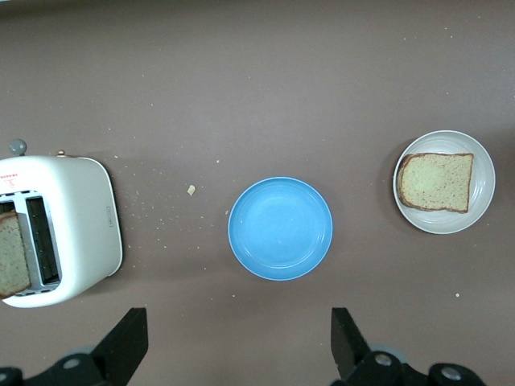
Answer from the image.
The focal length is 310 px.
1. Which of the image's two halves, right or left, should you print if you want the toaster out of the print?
right
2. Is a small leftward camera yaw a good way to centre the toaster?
yes
